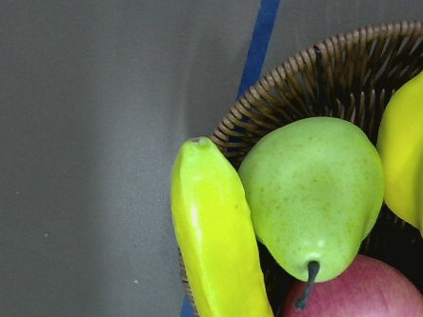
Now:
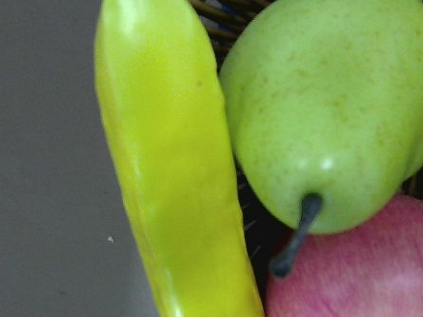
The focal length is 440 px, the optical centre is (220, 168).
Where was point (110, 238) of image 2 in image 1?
[135, 281]
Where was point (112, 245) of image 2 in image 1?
[138, 286]
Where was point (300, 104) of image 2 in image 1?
[303, 207]
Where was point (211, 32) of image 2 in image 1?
[234, 146]
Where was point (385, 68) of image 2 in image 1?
[349, 184]
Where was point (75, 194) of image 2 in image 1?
[110, 248]
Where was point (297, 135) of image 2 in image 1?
[303, 227]
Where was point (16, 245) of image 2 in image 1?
[56, 289]
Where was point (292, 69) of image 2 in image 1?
[295, 184]
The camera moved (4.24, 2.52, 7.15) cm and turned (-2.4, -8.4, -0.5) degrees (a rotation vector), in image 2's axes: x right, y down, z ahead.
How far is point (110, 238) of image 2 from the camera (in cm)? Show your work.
Match in image 1: (135, 281)
Lens distortion: small
Corrected for the turn = (135, 281) rotated by (2.4, 8.4, 0.5) degrees = (200, 259)
Disparity in x = 200 - 110 = 90 px
Pixels from centre = 200 - 220 = -20 px
Depth = (focal length · move right - pixels from centre · move ahead) / disparity = (440 · 4.24 - (-20) · 7.15) / 90 = (1865.6 - (-143)) / 90 = 2008.6 / 90 = 22.3 cm
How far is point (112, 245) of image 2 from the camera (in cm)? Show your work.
Match in image 1: (138, 286)
Lens distortion: small
Corrected for the turn = (138, 286) rotated by (2.4, 8.4, 0.5) degrees = (203, 264)
Disparity in x = 203 - 112 = 91 px
Pixels from centre = 203 - 220 = -17 px
Depth = (focal length · move right - pixels from centre · move ahead) / disparity = (440 · 4.24 - (-17) · 7.15) / 91 = (1865.6 - (-121.55)) / 91 = 1987.15 / 91 = 21.8 cm
